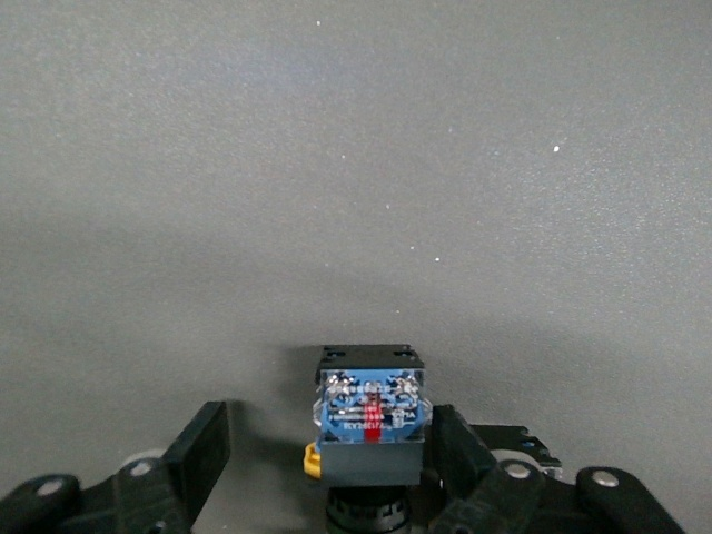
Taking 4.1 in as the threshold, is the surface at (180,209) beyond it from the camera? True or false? True.
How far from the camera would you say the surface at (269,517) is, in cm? 16.4 cm.
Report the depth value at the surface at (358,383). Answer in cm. 13.0 cm.
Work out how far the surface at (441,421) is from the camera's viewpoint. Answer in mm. 140 mm.
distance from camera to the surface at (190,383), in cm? 15.8 cm.
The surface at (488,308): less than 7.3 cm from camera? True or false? False.
